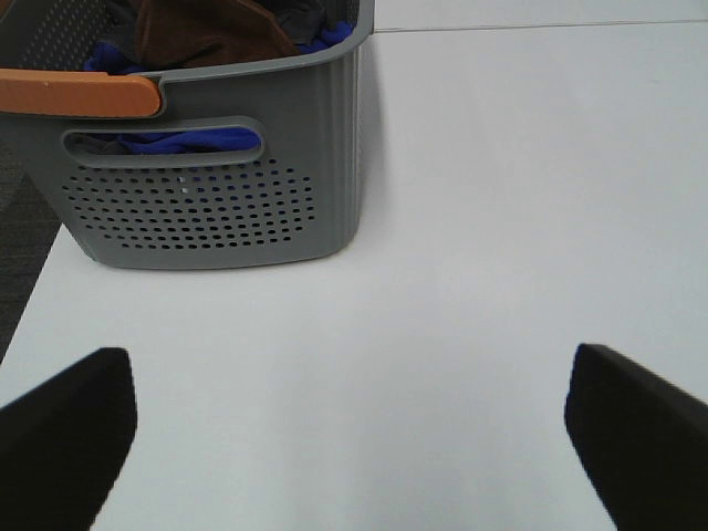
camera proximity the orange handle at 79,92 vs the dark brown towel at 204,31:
The orange handle.
